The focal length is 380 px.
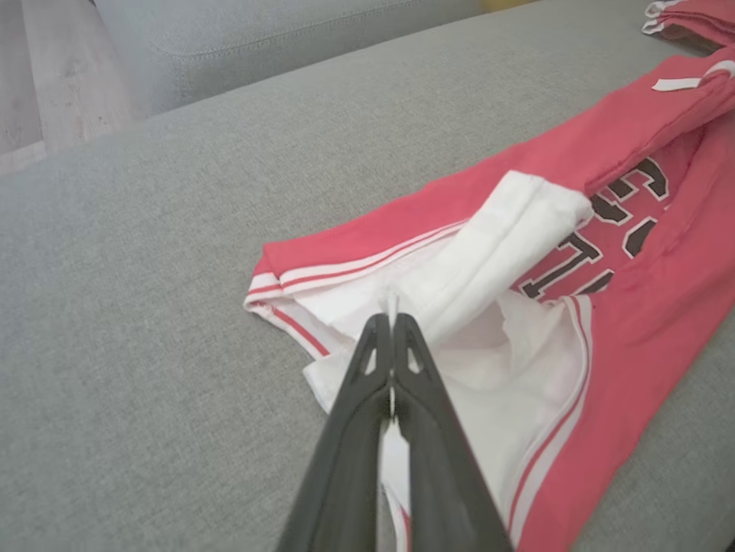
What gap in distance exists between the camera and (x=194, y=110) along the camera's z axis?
336mm

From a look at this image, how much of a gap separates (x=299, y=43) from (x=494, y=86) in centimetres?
32.7

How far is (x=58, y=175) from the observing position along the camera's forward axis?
291 mm

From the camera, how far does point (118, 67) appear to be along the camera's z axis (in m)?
1.163

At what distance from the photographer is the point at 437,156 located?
0.888 ft

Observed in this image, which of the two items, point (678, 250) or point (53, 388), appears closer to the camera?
point (53, 388)

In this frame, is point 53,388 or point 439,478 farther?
point 53,388

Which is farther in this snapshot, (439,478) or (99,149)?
(99,149)

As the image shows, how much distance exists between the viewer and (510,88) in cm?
32.2

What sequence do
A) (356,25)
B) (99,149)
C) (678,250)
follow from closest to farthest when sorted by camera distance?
1. (678,250)
2. (99,149)
3. (356,25)

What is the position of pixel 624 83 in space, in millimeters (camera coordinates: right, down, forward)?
(236, -178, 330)

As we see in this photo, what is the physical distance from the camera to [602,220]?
23.0 centimetres

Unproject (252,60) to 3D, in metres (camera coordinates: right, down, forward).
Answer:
(-0.152, -0.285, 0.510)

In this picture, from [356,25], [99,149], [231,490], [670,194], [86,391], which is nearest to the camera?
[231,490]

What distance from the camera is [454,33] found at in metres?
0.410

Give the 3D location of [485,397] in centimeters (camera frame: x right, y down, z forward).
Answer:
(5.2, 5.4, 16.1)

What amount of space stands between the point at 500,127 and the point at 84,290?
0.301 metres

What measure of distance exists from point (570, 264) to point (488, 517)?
198 millimetres

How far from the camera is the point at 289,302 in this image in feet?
0.662

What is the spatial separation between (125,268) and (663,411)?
0.310m

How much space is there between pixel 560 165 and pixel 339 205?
0.143m

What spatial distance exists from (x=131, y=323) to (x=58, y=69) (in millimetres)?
1444

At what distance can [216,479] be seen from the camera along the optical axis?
0.162 meters
